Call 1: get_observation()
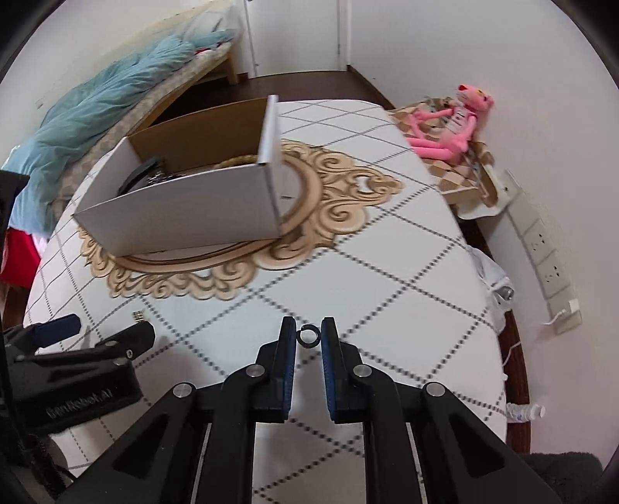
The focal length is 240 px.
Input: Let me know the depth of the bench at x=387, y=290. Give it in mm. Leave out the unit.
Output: 158
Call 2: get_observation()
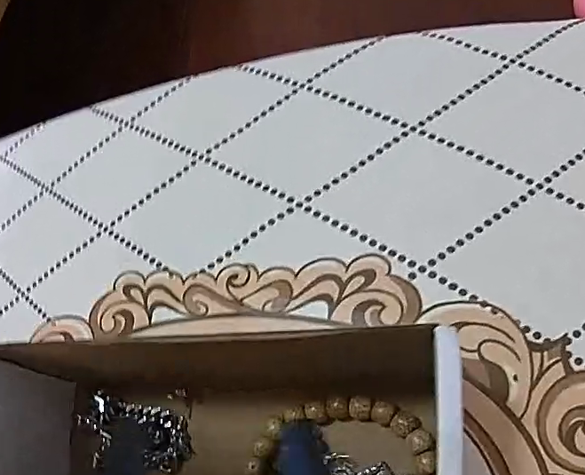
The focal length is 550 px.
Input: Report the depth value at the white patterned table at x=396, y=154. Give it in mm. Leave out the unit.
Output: 243
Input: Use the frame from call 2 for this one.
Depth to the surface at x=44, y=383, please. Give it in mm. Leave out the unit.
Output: 220
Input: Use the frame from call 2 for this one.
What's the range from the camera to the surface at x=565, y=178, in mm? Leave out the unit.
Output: 213
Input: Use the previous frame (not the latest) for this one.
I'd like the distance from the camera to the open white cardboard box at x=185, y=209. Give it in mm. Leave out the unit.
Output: 145
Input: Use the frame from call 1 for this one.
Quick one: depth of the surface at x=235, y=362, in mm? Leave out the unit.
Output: 138
